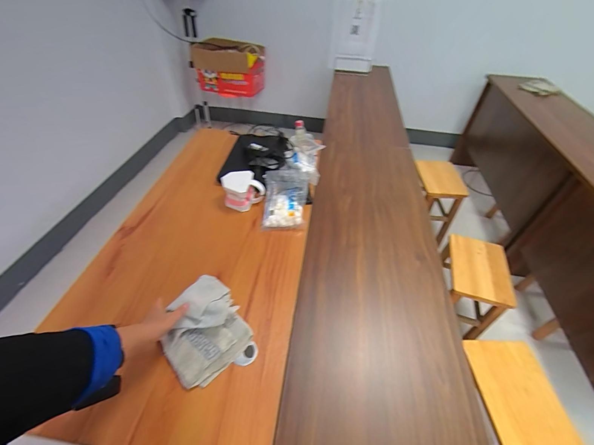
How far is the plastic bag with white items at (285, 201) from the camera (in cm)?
96.9
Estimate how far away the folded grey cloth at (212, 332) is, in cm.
65.5
